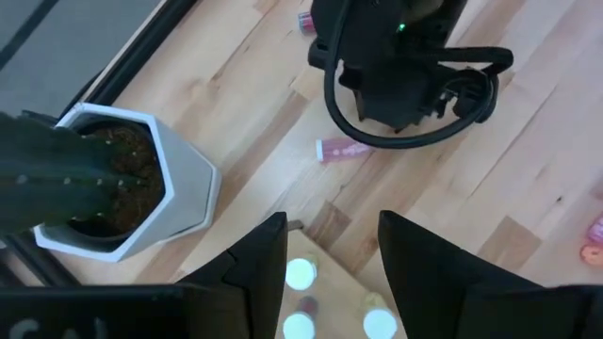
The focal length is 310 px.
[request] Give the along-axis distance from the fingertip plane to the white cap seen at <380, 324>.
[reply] 9.5 cm
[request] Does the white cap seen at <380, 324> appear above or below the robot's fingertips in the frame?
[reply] Below
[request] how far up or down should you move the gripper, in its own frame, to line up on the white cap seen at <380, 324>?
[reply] Down 14.6 cm
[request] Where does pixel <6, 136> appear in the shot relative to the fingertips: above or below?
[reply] Above
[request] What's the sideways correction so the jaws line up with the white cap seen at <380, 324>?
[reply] Right 5.1 cm
